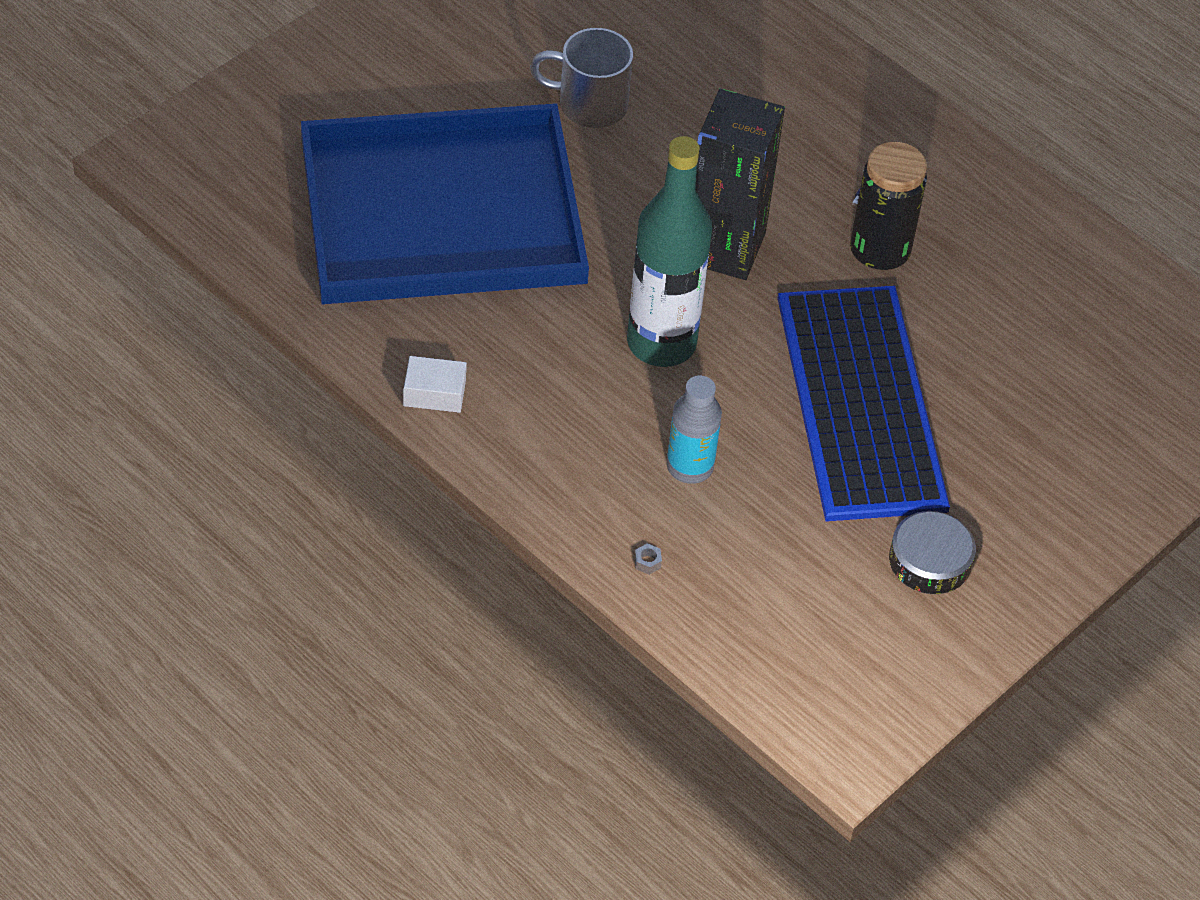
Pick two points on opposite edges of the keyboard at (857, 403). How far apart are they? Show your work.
Physical size ~ 13.1 cm
Edges: (803, 415), (920, 390)
Size in pixels = sqrt((920 - 803)**2 + (415 - 390)**2) = 120 px
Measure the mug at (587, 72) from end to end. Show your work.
Physical size ~ 10.8 cm
Edges: (569, 38), (615, 122)
Size in pixels = sqrt((615 - 569)**2 + (122 - 38)**2) = 96 px
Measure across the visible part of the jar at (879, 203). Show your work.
Physical size ~ 6.7 cm
Edges: (858, 199), (919, 212)
Size in pixels = sqrt((919 - 858)**2 + (212 - 199)**2) = 62 px
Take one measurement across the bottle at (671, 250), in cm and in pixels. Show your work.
Physical size ~ 7.4 cm
Edges: (636, 247), (708, 255)
Size in pixels = sqrt((708 - 636)**2 + (255 - 247)**2) = 72 px
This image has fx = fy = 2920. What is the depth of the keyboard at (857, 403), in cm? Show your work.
Depth = focal length * physical size / size in pixels = 2920 * 13.1 / 120 = 318.8 cm
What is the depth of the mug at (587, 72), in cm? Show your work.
Depth = focal length * physical size / size in pixels = 2920 * 10.8 / 96 = 328.5 cm
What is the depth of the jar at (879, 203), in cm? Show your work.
Depth = focal length * physical size / size in pixels = 2920 * 6.7 / 62 = 315.5 cm
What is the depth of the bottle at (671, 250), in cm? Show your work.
Depth = focal length * physical size / size in pixels = 2920 * 7.4 / 72 = 300.1 cm
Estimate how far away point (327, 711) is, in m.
3.585
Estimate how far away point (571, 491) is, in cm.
301.3
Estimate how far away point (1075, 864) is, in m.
3.514
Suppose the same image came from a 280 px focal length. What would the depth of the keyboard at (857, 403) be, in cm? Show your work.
Depth = focal length * physical size / size in pixels = 280 * 13.1 / 120 = 30.6 cm
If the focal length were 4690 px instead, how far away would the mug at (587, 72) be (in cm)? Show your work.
Depth = focal length * physical size / size in pixels = 4690 * 10.8 / 96 = 527.6 cm
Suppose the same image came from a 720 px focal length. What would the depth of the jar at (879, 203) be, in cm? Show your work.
Depth = focal length * physical size / size in pixels = 720 * 6.7 / 62 = 77.8 cm
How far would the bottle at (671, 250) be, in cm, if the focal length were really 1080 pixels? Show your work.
Depth = focal length * physical size / size in pixels = 1080 * 7.4 / 72 = 111.0 cm
